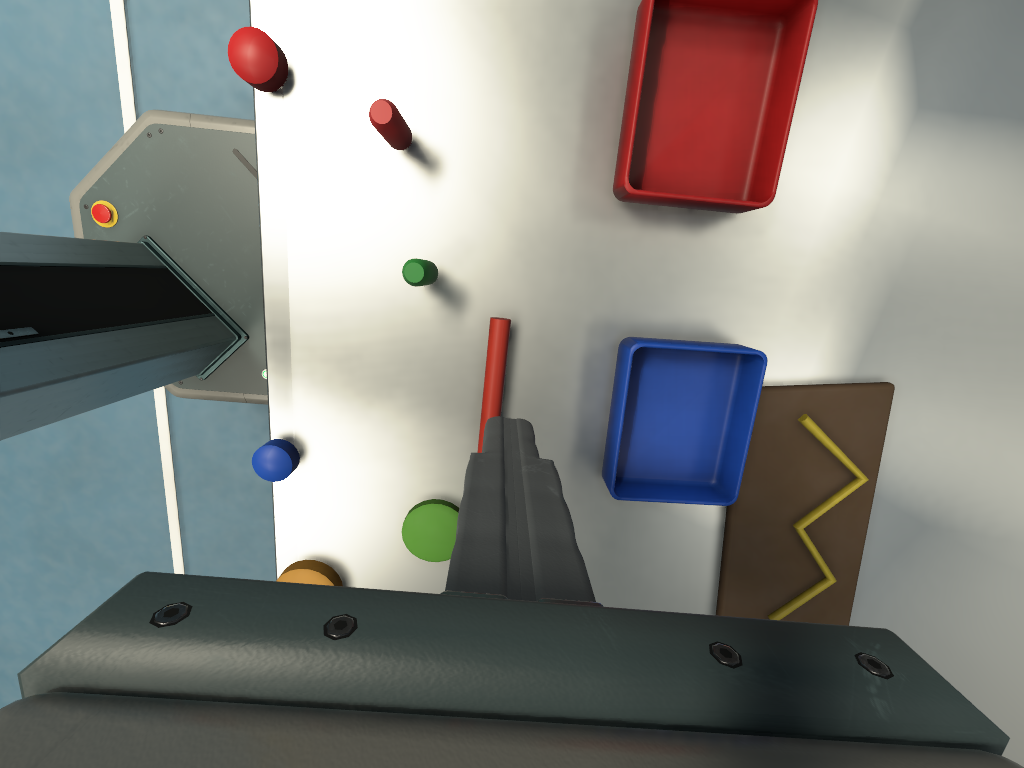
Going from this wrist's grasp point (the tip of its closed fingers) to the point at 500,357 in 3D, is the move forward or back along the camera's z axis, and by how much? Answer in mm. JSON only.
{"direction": "forward", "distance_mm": 84}

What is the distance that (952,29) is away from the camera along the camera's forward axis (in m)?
0.26

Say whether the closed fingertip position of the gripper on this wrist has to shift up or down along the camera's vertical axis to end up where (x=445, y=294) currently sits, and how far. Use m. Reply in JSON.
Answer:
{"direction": "up", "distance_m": 0.087}

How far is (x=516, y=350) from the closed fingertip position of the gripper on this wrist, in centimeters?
10.9

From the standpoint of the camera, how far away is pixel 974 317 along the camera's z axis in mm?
304

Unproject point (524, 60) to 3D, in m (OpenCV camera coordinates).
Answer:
(0.007, -0.193, 0.260)

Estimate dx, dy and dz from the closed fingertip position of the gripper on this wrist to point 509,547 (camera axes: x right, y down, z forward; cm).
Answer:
(0.2, 1.3, -10.0)

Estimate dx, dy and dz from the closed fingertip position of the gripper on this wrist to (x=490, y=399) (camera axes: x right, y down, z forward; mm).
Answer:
(-12, -17, 90)

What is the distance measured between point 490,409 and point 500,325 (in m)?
0.06

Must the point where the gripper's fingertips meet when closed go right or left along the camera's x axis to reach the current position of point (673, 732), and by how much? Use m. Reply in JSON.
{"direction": "right", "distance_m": 0.023}

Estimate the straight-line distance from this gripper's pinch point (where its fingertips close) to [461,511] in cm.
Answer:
8.9

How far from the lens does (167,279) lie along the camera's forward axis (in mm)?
804

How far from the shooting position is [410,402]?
12.22 inches

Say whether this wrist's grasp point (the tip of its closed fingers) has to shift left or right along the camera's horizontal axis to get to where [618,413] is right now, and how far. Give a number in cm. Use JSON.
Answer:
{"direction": "right", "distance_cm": 7.3}

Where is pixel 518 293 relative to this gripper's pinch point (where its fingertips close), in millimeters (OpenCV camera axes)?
(7, -88, 87)

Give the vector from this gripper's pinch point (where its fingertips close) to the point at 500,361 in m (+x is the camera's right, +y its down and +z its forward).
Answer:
(-0.005, -0.042, 0.084)

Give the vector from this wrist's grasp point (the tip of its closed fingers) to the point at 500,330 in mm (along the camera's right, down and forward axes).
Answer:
(-5, -62, 79)

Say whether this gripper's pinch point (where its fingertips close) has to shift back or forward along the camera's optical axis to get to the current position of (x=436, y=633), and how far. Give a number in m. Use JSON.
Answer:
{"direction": "back", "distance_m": 0.142}
